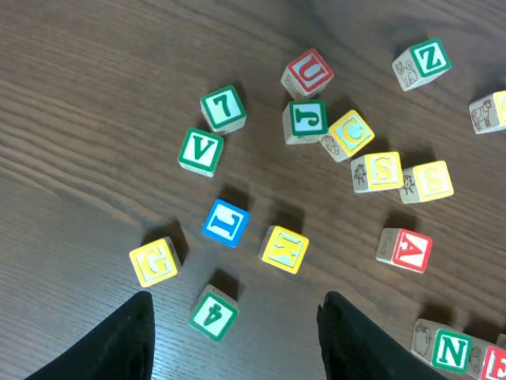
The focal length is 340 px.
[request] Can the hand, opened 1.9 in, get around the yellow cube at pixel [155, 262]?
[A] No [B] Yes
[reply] B
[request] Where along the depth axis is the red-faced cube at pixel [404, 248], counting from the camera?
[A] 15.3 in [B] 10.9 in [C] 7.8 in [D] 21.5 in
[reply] B
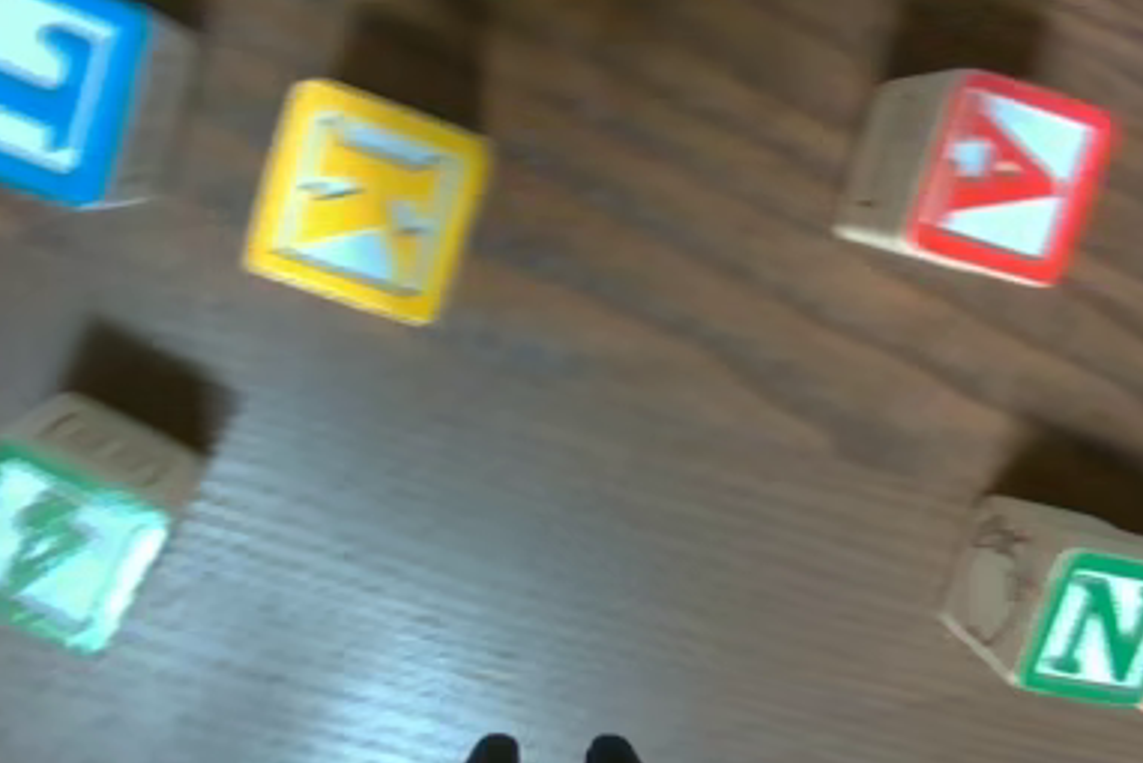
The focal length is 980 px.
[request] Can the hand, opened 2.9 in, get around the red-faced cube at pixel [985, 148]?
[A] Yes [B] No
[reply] A
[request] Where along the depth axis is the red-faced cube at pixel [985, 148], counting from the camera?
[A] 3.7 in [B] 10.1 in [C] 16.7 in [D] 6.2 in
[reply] D
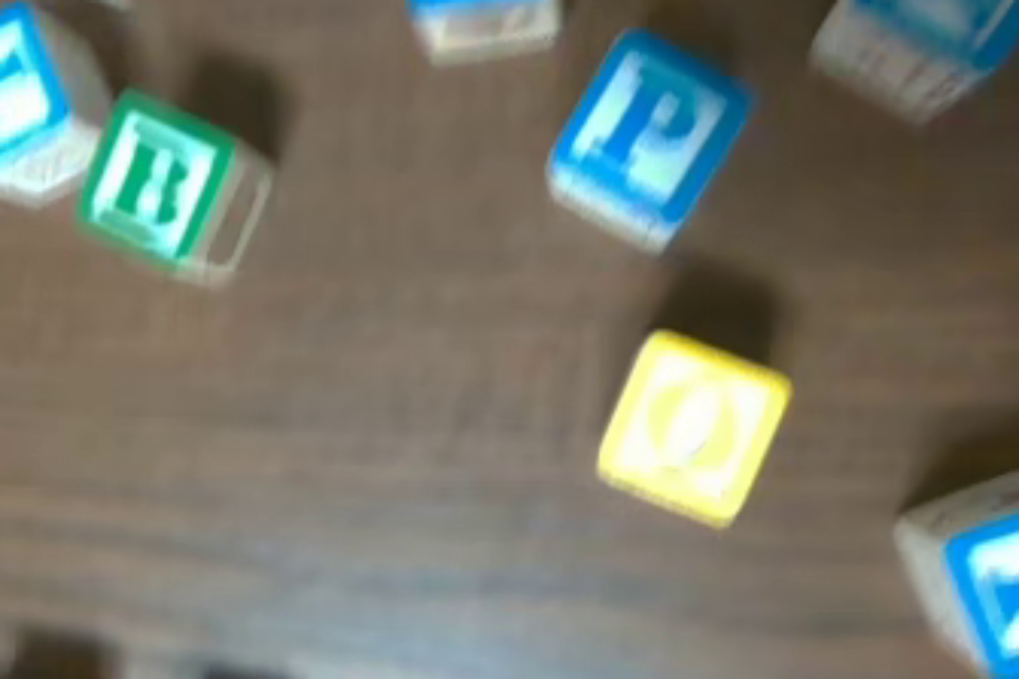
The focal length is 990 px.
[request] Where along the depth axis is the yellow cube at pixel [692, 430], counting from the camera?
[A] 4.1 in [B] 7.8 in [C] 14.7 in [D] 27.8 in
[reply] B
